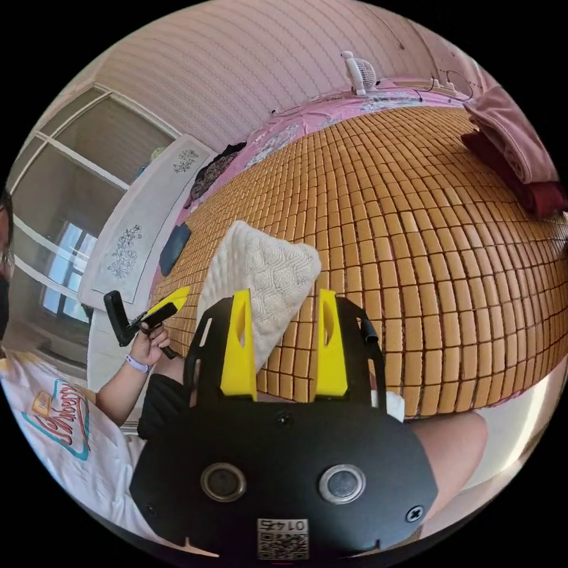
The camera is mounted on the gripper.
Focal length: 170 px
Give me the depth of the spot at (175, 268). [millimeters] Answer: ~659 mm
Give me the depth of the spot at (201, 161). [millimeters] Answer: ~1185 mm
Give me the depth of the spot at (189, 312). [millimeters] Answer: ~418 mm
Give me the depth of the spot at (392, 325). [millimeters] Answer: ~154 mm
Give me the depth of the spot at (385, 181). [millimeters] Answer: ~213 mm
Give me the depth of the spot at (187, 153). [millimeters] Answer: ~1079 mm
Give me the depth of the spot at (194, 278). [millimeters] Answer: ~465 mm
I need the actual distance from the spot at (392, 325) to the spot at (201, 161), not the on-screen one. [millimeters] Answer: ~1870 mm
